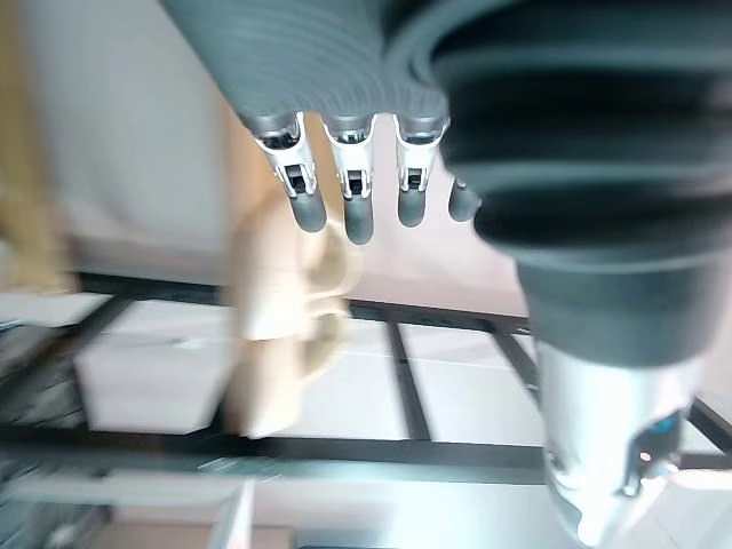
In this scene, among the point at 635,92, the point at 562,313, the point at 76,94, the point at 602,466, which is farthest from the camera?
the point at 76,94

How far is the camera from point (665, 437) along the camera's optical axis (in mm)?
74

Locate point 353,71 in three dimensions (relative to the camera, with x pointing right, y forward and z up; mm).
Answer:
(-4, 60, 37)

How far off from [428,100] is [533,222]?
0.108ft

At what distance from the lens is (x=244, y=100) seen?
6.9cm

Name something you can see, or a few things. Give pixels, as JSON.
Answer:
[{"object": "blurred cream slippers", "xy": [280, 309]}]

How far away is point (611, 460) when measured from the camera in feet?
0.29

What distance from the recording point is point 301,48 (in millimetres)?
56

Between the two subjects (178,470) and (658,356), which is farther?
(178,470)

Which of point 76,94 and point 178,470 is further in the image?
point 76,94

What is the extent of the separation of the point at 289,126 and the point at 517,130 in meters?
0.07

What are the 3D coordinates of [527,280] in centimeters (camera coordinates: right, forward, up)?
(2.9, 6.7, 0.1)

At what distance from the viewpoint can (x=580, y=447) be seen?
85mm

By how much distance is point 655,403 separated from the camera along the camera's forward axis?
0.07 meters

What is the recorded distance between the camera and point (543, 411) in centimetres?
8.7

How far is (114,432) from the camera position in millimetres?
252
